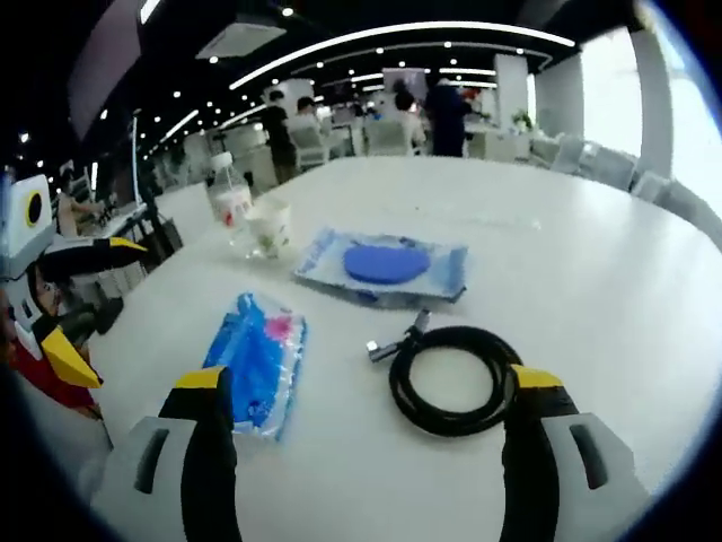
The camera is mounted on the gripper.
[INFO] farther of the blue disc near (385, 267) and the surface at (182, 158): surface at (182, 158)
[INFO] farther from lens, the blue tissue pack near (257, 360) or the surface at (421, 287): surface at (421, 287)
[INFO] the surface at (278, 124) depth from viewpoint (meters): 2.819
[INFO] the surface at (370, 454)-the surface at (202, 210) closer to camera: surface at (370, 454)
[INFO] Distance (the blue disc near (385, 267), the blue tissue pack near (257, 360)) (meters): 0.174
